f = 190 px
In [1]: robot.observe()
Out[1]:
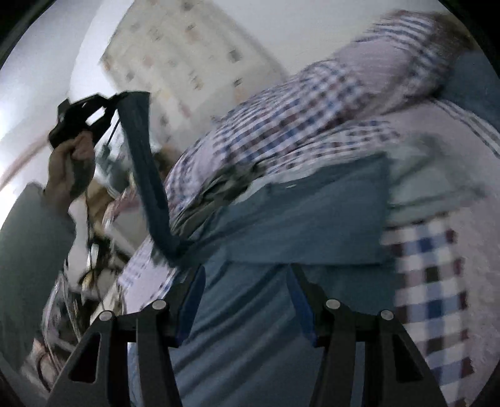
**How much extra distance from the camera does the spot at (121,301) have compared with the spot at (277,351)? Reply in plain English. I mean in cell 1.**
Just about 35.6 cm.

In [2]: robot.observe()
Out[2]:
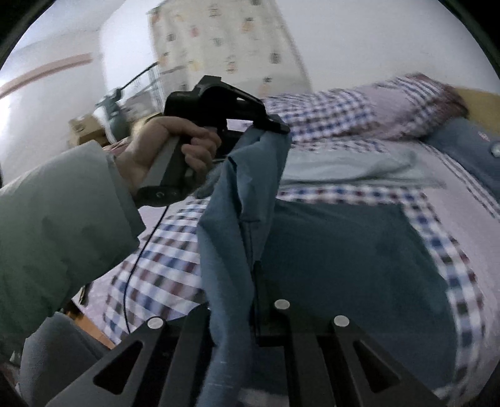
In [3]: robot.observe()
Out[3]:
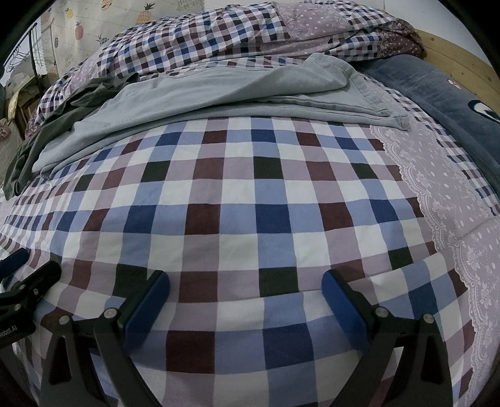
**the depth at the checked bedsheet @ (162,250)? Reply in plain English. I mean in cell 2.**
It's roughly 39.5 cm from the lens.

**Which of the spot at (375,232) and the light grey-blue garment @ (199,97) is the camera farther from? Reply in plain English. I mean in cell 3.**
The light grey-blue garment @ (199,97) sits farther back.

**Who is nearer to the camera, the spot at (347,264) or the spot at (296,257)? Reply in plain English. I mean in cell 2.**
The closer one is the spot at (347,264).

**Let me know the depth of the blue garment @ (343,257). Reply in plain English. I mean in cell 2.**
Somewhere near 26.3 cm.

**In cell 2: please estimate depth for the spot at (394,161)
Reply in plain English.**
About 43.4 cm from the camera.

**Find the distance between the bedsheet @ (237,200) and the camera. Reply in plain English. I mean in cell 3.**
It's roughly 13.8 cm from the lens.

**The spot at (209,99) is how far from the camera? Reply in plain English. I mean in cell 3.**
The camera is 19.4 cm from the spot at (209,99).

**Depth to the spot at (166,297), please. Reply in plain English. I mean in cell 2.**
Maybe 28.6 cm.

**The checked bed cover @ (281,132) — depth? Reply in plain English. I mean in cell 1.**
Roughly 66.4 cm.

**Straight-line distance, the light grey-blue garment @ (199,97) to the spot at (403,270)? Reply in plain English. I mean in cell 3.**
Best guess: 28.4 cm.

